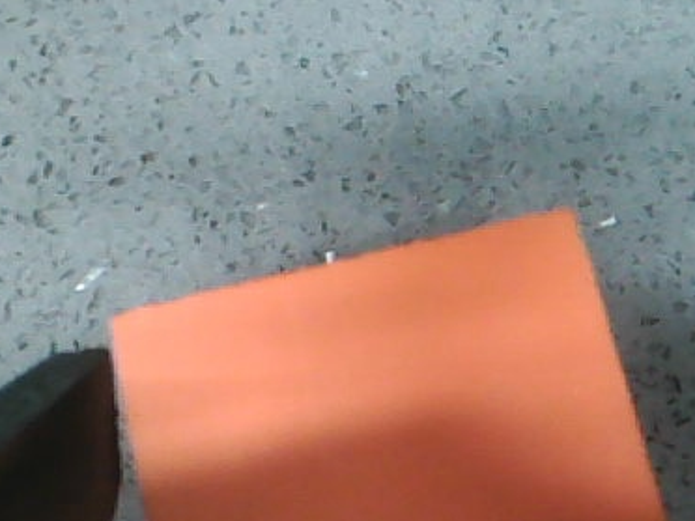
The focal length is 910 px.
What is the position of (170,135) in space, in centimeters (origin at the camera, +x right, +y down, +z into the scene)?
(-3.5, -2.5, 18.3)

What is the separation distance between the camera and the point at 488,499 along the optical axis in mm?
108

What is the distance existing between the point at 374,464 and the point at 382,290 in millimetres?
21

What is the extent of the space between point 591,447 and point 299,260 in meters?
0.081

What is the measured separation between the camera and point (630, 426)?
110mm

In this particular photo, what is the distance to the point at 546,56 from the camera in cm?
18.9

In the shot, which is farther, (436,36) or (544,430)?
(436,36)

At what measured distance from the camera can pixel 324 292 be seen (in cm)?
11.4

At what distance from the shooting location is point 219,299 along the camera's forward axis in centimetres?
11.3

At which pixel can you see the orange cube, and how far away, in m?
[397,460], 0.109 m

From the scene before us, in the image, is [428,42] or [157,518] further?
[428,42]

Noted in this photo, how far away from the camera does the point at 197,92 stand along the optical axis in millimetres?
185

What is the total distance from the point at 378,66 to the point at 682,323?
8.0 cm

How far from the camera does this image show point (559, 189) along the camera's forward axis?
7.14 inches

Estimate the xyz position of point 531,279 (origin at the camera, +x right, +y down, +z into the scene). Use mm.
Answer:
(23, 2, 115)

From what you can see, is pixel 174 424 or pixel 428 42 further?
pixel 428 42

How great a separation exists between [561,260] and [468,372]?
1.9 centimetres

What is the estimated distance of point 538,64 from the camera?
188 millimetres
